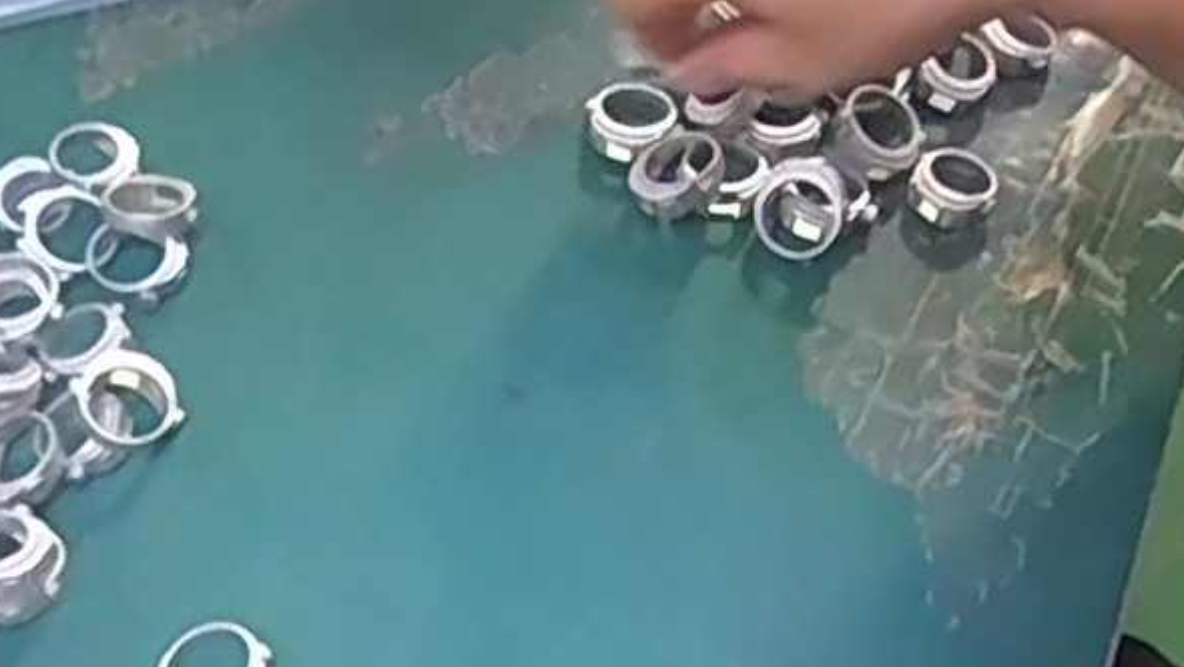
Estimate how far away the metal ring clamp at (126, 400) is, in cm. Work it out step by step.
Endpoints: (103, 353), (150, 447)
Actual size ≈ 2.9 cm
Apparent size = sqrt((150 - 103)^2 + (447 - 353)^2) = 105 px
Focal length ≈ 1280 px
Depth = focal length * actual size / apparent size = 1280 * 2.9 / 105 = 35.4 cm
